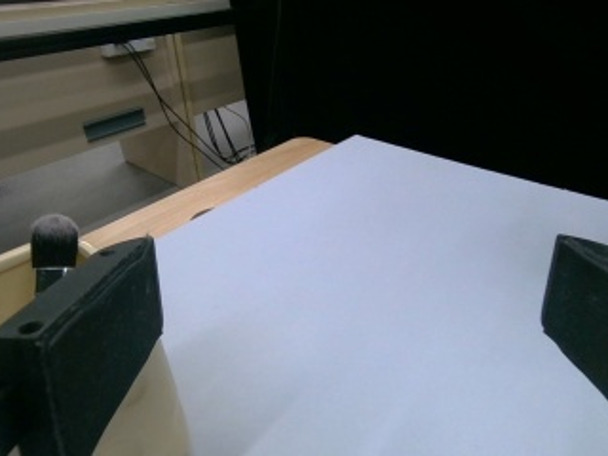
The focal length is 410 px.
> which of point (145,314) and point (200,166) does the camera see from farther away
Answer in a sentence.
Point (200,166), it's more distant.
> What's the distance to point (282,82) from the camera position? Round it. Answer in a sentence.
Its depth is about 1.4 m.
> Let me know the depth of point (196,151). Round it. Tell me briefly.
Close to 1.7 m.
